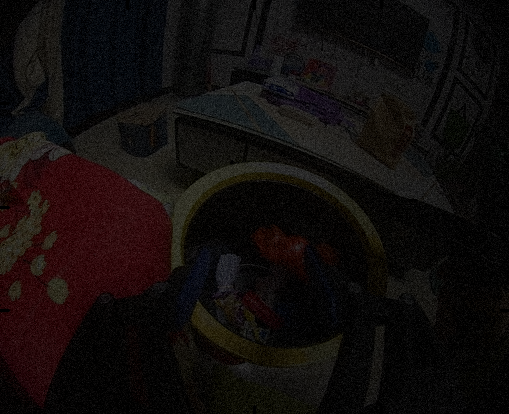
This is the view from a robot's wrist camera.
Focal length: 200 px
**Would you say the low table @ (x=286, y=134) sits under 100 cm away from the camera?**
yes

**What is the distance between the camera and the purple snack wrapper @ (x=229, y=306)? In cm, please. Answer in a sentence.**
The purple snack wrapper @ (x=229, y=306) is at a depth of 32.8 cm.

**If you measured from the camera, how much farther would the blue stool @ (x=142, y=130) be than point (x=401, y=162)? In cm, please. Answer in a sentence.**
With point (x=401, y=162) set to zero depth, the blue stool @ (x=142, y=130) sits at 21.9 cm.

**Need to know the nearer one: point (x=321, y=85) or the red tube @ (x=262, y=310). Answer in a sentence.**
Between point (x=321, y=85) and the red tube @ (x=262, y=310), the one that comes first in depth is the red tube @ (x=262, y=310).

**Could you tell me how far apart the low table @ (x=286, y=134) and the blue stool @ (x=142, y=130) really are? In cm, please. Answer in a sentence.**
The low table @ (x=286, y=134) and the blue stool @ (x=142, y=130) sit about 84.4 cm from each other.

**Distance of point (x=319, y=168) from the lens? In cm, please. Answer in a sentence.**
Point (x=319, y=168) appears at a camera distance of 57.1 cm.

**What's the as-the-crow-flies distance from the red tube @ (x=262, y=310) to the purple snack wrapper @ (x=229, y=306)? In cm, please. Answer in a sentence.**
The distance from the red tube @ (x=262, y=310) to the purple snack wrapper @ (x=229, y=306) is 6.6 cm.

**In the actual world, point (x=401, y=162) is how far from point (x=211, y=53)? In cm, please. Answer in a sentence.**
As the crow flies, point (x=401, y=162) to point (x=211, y=53) is 228.6 cm.

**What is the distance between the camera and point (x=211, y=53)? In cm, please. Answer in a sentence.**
The camera sees point (x=211, y=53) at a depth of 181.0 cm.

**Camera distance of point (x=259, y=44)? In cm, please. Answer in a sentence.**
Relative to the camera, point (x=259, y=44) sits at a depth of 159.7 cm.

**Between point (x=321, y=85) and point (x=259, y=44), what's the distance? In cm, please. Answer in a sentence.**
The distance of point (x=321, y=85) from point (x=259, y=44) is about 82.1 cm.

